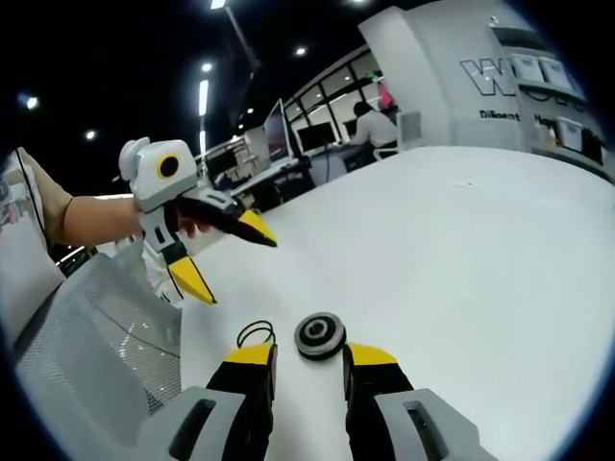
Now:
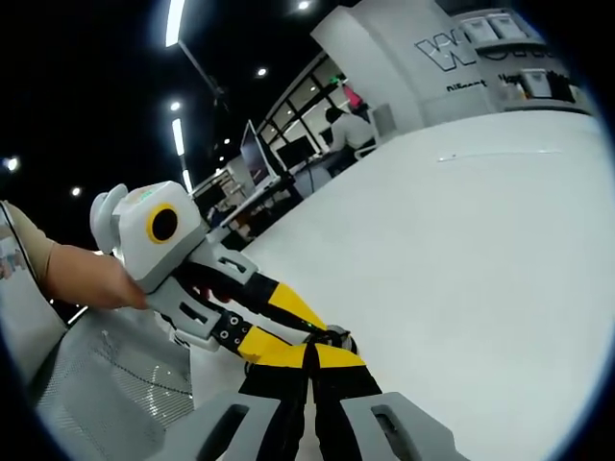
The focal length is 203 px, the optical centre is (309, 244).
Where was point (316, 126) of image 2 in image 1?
[342, 115]
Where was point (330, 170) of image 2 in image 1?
[346, 161]
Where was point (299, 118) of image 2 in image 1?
[326, 103]
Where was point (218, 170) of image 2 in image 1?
[235, 137]
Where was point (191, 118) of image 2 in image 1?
[220, 82]
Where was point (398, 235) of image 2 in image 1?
[403, 246]
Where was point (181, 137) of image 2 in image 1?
[205, 99]
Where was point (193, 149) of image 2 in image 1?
[215, 112]
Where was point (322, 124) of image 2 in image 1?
[348, 115]
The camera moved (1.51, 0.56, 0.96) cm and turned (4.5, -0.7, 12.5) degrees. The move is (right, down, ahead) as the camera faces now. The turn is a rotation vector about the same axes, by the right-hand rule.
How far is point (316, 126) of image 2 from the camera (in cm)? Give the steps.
Same point in image 1: (342, 115)
Lens distortion: too large to triangulate
Depth ≈ 323.2 cm
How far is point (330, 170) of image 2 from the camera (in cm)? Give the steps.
Same point in image 1: (346, 161)
Lens distortion: small
Corrected for the turn = (346, 161) rotated by (-4.5, 0.7, -12.5) degrees = (331, 173)
Disparity in y = 173 − 170 = 3 px, too small to triangulate
Depth ≈ 195.9 cm
